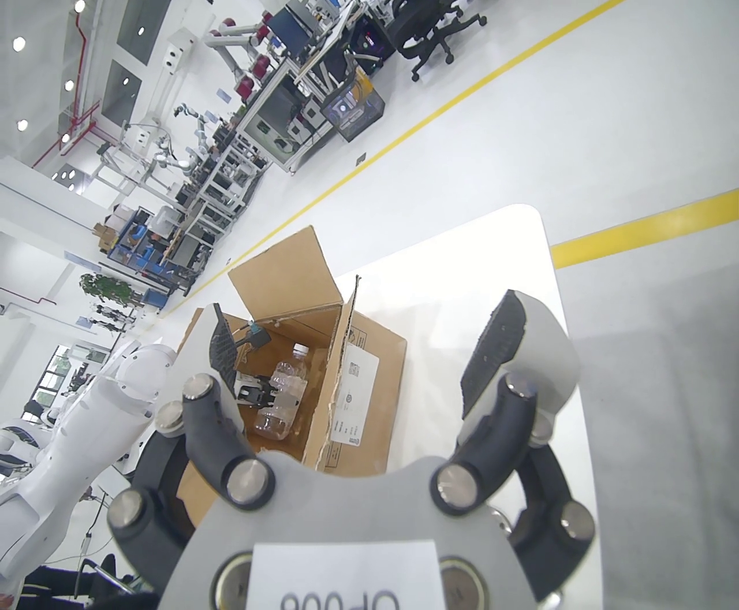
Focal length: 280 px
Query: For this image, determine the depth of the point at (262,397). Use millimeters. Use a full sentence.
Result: In this image, the depth of the point at (262,397) is roughly 498 mm.
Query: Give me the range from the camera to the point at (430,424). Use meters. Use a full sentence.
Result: Looking through the camera, the point at (430,424) is about 0.400 m away.
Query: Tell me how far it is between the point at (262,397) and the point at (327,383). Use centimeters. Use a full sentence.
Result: The Euclidean distance from the point at (262,397) to the point at (327,383) measures 21.0 cm.
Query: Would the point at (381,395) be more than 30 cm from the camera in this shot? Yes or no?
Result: Yes
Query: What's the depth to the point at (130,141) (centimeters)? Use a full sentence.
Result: In this image, the depth of the point at (130,141) is roughly 535.7 cm.
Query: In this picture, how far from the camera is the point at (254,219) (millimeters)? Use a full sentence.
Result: The point at (254,219) sits 4206 mm from the camera.
